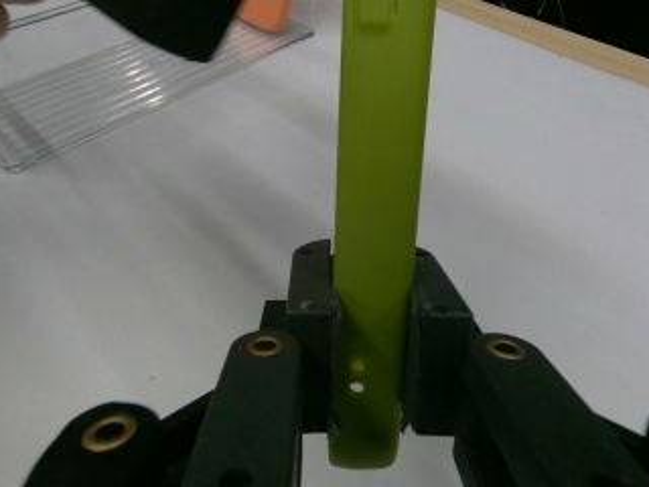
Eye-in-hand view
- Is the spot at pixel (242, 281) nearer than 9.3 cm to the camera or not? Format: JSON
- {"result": false}
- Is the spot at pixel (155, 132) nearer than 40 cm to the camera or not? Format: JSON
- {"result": true}
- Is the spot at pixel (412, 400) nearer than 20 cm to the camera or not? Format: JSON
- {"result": true}
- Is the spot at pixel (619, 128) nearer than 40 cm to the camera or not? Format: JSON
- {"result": true}
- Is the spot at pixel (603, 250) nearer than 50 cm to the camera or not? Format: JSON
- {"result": true}
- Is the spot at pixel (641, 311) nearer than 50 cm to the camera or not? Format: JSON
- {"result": true}
